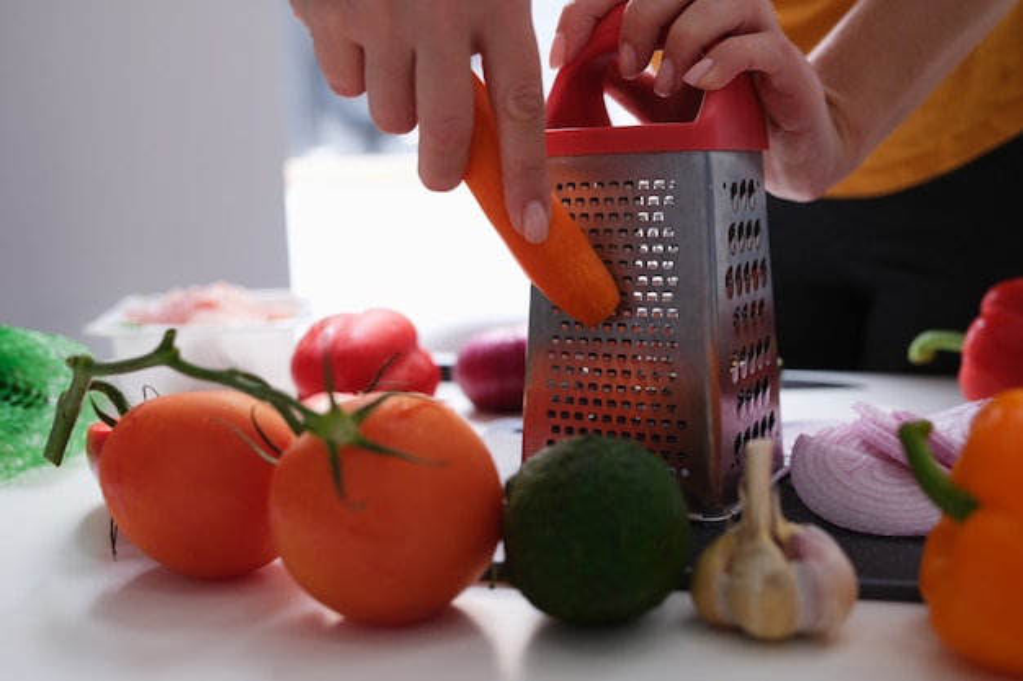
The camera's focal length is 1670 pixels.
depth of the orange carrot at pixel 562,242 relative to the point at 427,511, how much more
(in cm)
Roughly 9.8 centimeters farther from the camera.
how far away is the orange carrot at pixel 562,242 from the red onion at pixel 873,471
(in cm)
Just about 15.5 centimeters.
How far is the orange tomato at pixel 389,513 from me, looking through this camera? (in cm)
Roughly 57.1 centimeters.
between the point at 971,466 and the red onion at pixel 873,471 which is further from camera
the red onion at pixel 873,471
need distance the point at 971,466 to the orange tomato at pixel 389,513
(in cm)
Looks like 19.7 centimeters.
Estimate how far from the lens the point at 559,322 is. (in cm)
I'd say 73.3 centimeters.
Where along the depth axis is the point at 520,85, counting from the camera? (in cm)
About 64.7 centimeters.
